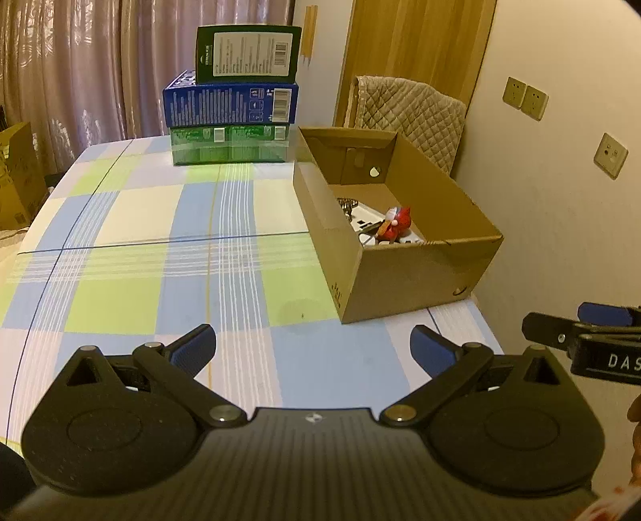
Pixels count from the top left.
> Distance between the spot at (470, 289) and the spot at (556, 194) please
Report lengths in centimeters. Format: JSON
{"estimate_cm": 54.7}
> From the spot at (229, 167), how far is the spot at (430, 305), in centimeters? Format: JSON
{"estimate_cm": 50.1}
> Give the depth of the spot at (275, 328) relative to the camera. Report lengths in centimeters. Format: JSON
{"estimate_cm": 36.2}
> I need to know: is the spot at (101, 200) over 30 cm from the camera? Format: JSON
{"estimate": true}
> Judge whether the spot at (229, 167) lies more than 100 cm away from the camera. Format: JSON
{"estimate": false}
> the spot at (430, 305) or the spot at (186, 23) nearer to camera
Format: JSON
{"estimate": "spot at (430, 305)"}
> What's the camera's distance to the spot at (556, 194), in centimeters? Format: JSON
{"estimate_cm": 62.7}
